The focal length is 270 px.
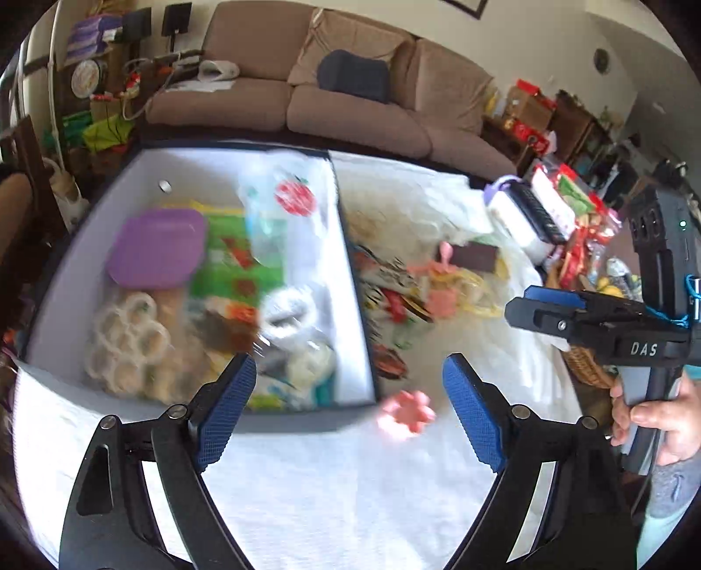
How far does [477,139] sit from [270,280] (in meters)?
1.543

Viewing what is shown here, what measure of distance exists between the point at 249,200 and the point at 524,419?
0.997 feet

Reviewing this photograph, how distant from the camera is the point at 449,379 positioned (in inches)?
4.05

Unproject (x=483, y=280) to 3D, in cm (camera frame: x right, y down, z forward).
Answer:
(19.5, -0.3, 35.5)

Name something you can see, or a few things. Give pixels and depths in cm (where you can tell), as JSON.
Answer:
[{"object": "purple plate", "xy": [157, 248], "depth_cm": 25.5}, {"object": "sofa", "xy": [350, 101], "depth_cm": 99.4}, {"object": "black box", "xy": [352, 307], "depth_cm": 20.6}, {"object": "clear plastic cup", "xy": [284, 205]}]

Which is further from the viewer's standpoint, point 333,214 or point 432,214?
point 432,214

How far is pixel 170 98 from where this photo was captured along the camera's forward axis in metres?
0.680

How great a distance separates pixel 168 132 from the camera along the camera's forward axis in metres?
0.757

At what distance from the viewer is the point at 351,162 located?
1.813ft

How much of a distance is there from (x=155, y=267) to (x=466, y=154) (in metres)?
1.299

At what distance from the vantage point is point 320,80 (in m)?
1.025

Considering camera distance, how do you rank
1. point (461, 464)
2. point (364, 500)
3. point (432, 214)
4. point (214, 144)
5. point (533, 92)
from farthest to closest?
point (533, 92), point (432, 214), point (214, 144), point (461, 464), point (364, 500)

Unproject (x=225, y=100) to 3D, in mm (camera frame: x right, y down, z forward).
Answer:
(-451, -676, 758)

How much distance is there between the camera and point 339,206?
264 millimetres

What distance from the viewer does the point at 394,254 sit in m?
0.399

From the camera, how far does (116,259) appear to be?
223 millimetres

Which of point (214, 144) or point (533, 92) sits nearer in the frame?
point (214, 144)

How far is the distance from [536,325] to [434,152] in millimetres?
1142
